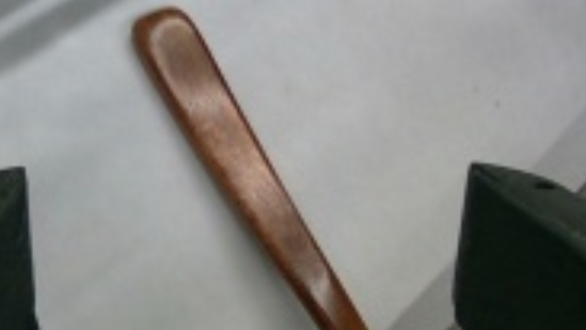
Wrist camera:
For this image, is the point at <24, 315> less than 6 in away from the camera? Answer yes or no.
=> yes
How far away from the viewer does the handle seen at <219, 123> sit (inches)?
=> Roughly 6.6 in.
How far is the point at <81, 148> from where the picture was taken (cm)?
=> It's roughly 15.9 cm from the lens.
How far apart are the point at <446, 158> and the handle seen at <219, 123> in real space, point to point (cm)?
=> roughly 6.8 cm
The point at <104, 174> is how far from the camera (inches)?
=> Maybe 6.3 in.
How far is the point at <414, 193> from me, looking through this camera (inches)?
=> The point at <414, 193> sits about 7.6 in away.
